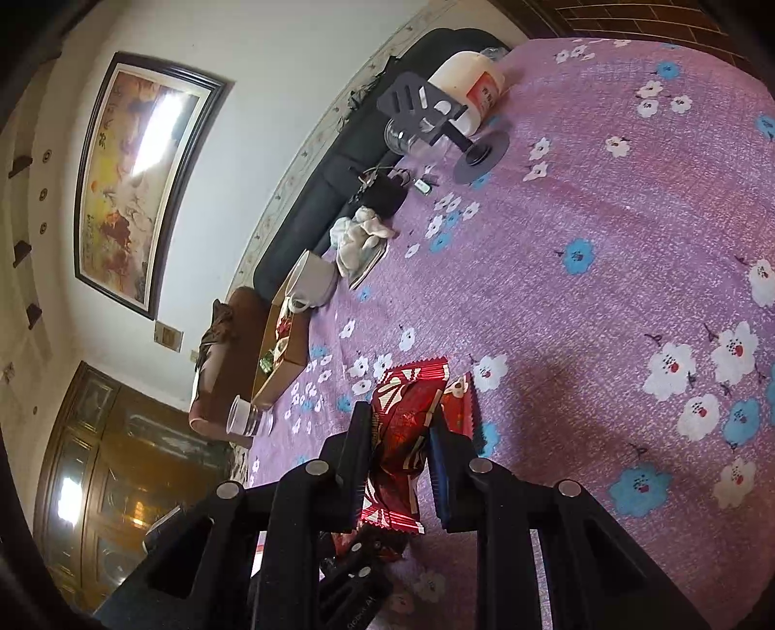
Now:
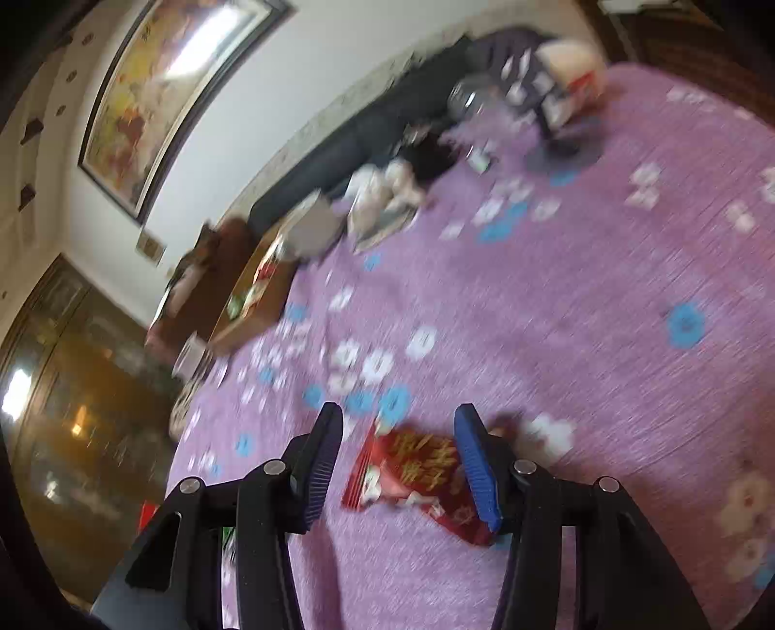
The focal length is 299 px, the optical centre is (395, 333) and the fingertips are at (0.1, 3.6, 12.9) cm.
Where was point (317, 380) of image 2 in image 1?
[345, 392]
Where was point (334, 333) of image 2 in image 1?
[349, 354]
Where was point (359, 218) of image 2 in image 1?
[346, 260]
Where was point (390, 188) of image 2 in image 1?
[362, 228]
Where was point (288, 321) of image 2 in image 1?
[314, 359]
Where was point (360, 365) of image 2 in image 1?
[371, 369]
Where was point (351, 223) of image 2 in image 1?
[341, 266]
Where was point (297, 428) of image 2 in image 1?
[337, 431]
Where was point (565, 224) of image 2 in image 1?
[485, 215]
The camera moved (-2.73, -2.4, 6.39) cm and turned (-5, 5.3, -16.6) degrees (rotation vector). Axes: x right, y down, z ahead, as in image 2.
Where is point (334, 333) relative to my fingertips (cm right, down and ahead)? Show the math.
In image 1: (349, 354)
Lens distortion: small
Without the rotation = (349, 354) rotated by (5, -5.3, 16.6) degrees = (320, 310)
Shift in y = 310 − 333 = -23 px
Pixels from centre = 310 − 333 = -23 px
Depth = (focal length × move down − pixels from centre × move ahead) / shift = (299 × (-2.4) − (-23) × 6.39) / (-23) = (-717.6 − (-146.97)) / (-23) = -570.63 / (-23) = 24.8 cm
Right of the camera = (x − centre x) × depth / focal length = (334 − 395) × 24.8 / 299 = -5.1 cm
Down from the camera = (y − centre y) × depth / focal length = (333 − 333) × 24.8 / 299 = 0.0 cm
Offset = (right, down, depth) − fingertips = (-5.1, 0.0, 24.8) − (0.1, 3.6, 12.9) = (-5.2, -3.6, 11.9) cm
Would the fingertips close on that exact spot? no
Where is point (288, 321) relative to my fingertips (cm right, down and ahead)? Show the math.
In image 1: (314, 359)
Lens distortion: too large to triangulate
Estimated depth ≈ 32.2 cm
Right of the camera ≈ -12.0 cm
Down from the camera ≈ -1.4 cm
Offset = (right, down, depth) − fingertips = (-12.0, -1.4, 32.2) − (0.1, 3.6, 12.9) = (-12.1, -5.0, 19.3) cm
Would the fingertips close on that exact spot? no
